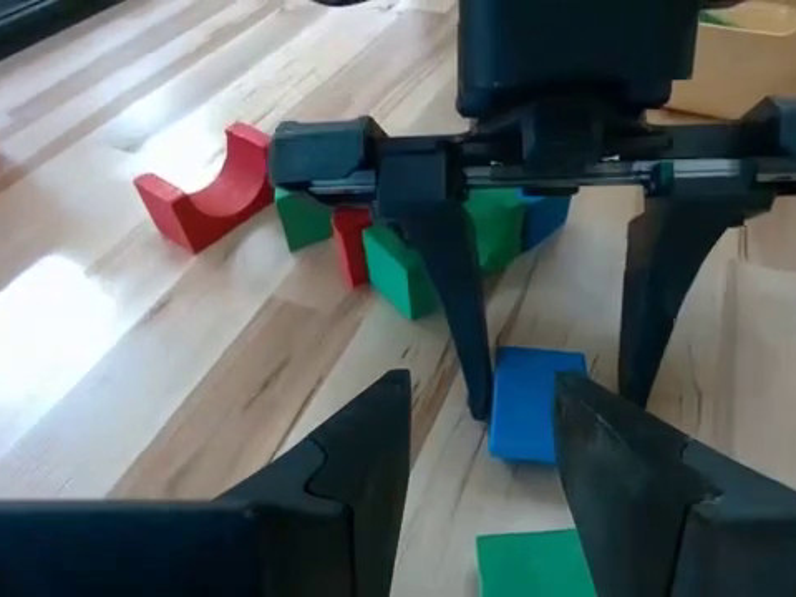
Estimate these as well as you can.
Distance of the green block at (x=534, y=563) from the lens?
Estimated at 13.4 cm.
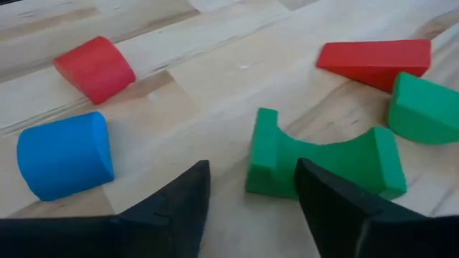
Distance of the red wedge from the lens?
Estimated at 15.1 cm.
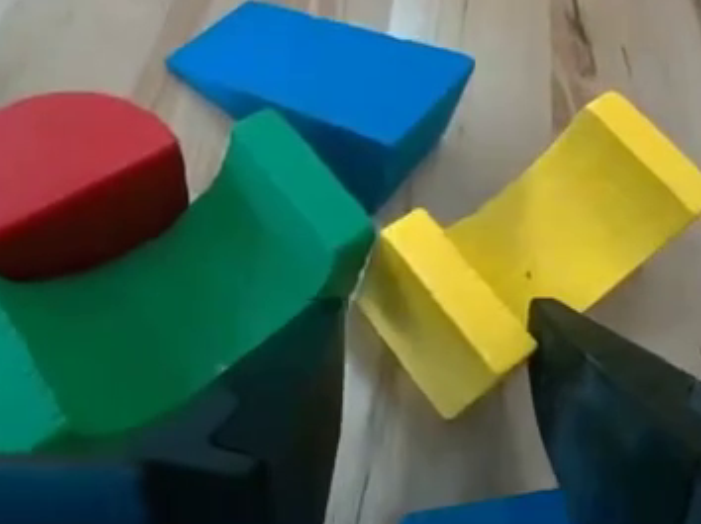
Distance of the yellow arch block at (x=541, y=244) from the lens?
Estimated at 11.6 cm.
